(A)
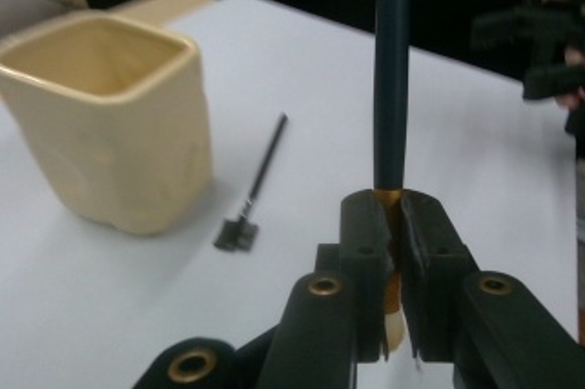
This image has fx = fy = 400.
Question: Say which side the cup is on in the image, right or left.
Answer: Left

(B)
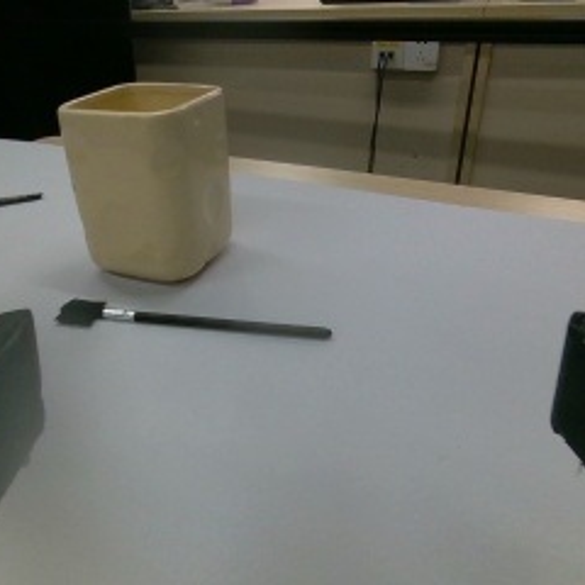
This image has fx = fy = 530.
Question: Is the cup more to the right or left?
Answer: Left

